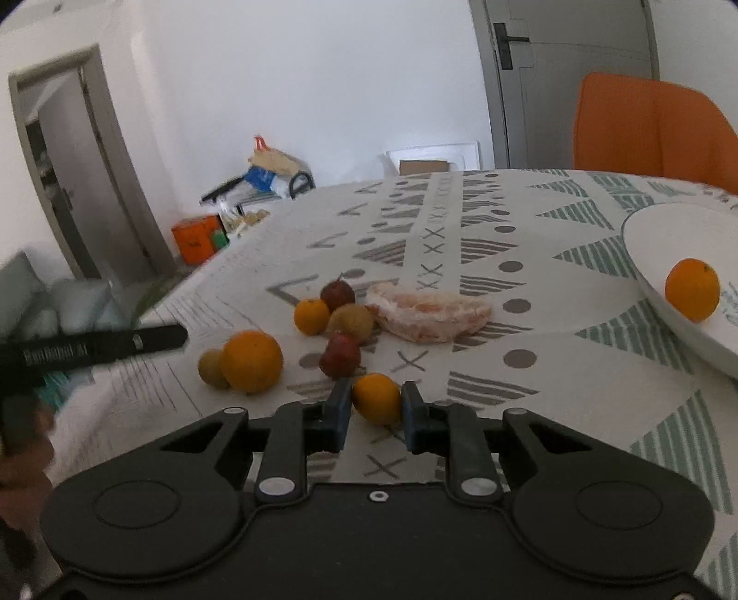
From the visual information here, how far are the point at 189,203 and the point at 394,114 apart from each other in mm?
1691

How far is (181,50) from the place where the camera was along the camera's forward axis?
148.8cm

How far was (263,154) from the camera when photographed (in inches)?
68.73

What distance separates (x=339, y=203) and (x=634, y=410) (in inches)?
16.45

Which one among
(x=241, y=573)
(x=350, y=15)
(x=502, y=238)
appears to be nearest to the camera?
(x=241, y=573)

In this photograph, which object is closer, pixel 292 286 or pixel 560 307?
pixel 560 307

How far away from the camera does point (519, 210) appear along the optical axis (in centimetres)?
32.1

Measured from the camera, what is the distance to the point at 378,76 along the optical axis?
1.417 metres

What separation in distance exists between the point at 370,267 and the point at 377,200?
172 millimetres

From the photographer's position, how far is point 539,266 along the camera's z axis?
0.791 ft

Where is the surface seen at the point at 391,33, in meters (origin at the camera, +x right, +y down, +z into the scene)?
(0.059, -1.283, 1.256)

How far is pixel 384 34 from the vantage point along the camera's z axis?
1269 millimetres

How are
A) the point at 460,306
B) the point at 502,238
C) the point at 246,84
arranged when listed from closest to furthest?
the point at 460,306 → the point at 502,238 → the point at 246,84

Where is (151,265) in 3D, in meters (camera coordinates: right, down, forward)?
(-1.886, -0.332, 2.395)

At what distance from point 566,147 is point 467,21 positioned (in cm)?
74.9

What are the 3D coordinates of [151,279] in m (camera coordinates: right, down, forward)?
(-1.922, -0.214, 2.442)

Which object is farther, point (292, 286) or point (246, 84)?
point (246, 84)

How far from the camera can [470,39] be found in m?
1.174

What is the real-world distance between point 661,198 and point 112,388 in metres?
0.609

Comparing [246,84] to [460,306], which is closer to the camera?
[460,306]

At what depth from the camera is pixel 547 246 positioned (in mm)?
258

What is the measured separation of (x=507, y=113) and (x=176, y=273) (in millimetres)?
2498

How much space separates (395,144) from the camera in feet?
5.302
